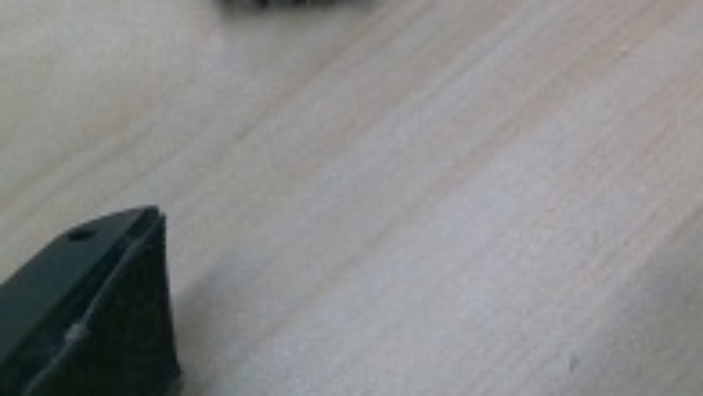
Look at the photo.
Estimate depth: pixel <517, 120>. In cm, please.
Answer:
12.2 cm
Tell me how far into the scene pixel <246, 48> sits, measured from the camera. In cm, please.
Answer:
13.1 cm
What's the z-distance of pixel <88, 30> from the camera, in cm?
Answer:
13.4 cm
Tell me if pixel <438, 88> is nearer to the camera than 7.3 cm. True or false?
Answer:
false
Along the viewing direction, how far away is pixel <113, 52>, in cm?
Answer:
13.2 cm
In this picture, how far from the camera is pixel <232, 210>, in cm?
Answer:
11.6 cm
